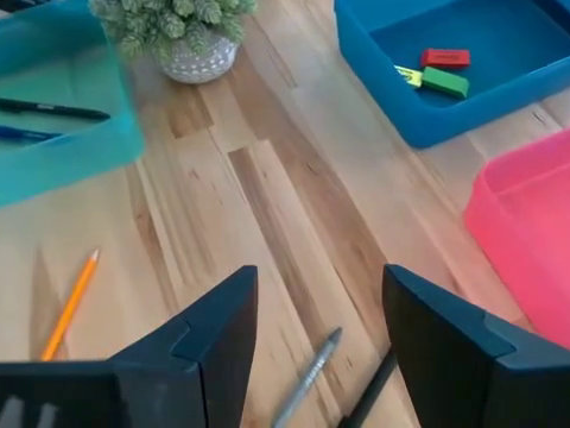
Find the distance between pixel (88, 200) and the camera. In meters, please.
0.369 m
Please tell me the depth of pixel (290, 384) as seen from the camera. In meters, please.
0.289 m
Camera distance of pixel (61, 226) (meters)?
0.359 m
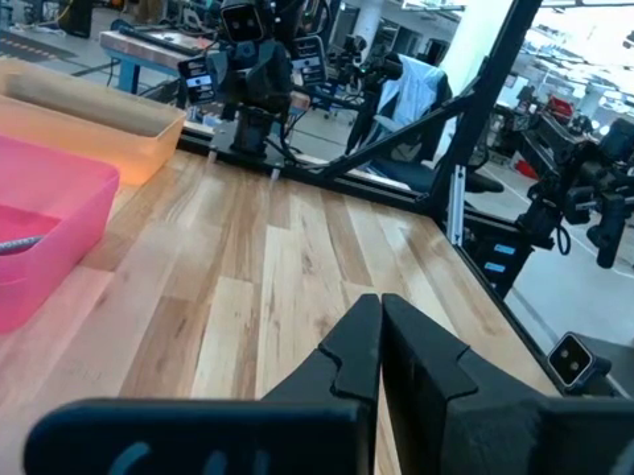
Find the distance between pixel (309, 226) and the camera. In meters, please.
0.610 m
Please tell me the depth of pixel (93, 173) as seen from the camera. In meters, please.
0.428 m
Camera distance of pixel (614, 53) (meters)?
4.047 m
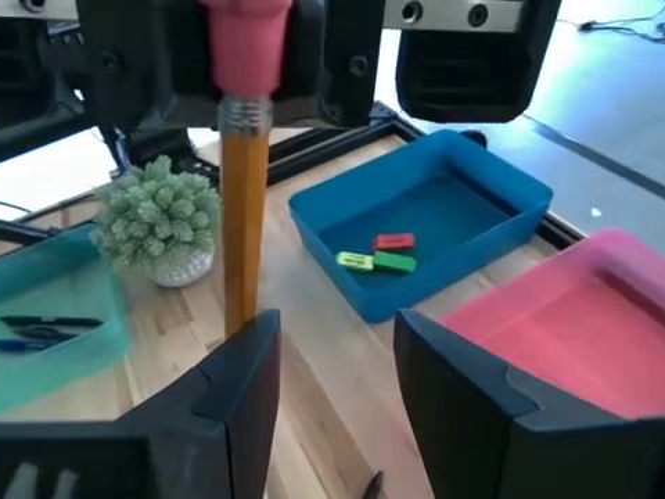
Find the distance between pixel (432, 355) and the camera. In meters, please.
0.084 m
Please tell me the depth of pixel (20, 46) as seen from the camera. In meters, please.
0.140 m
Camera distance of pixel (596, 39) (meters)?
2.947 m
